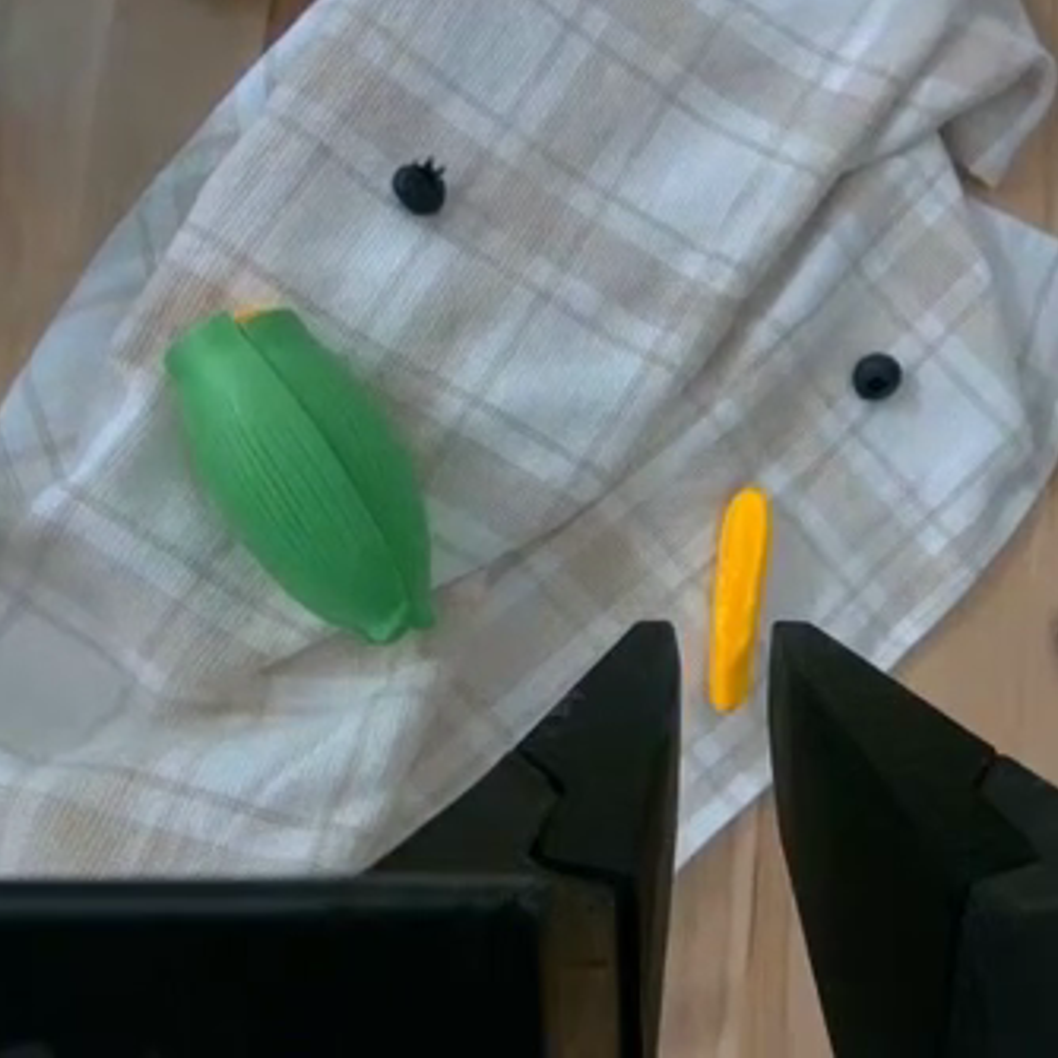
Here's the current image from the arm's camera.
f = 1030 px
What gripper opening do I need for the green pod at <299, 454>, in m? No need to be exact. ~0.04 m.
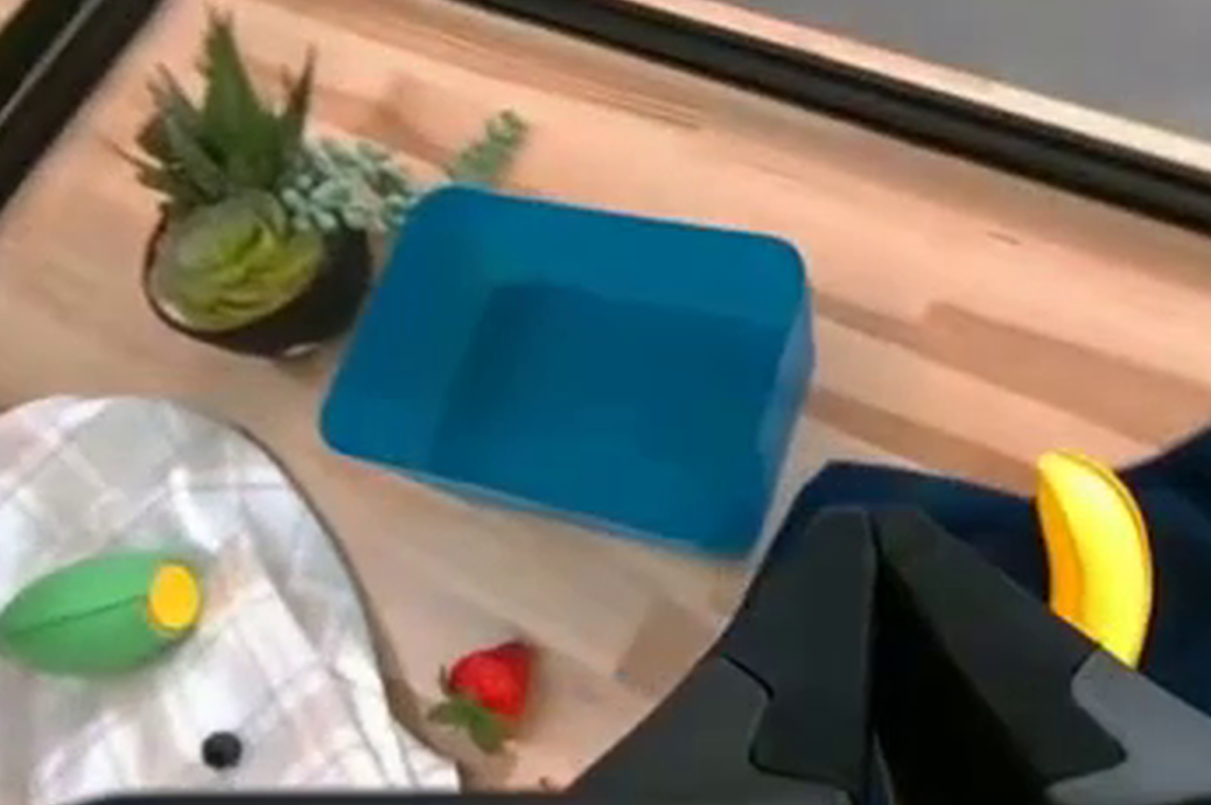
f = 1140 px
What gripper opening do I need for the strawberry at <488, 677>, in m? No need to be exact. ~0.04 m.
